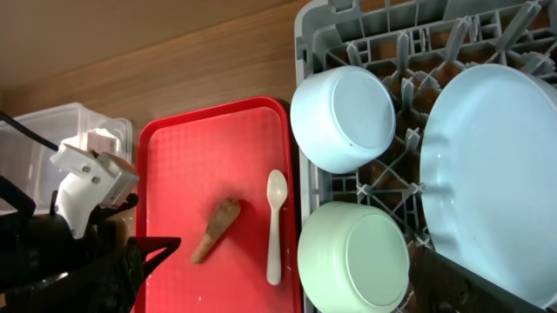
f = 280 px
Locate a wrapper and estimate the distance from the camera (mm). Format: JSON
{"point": null, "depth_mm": null}
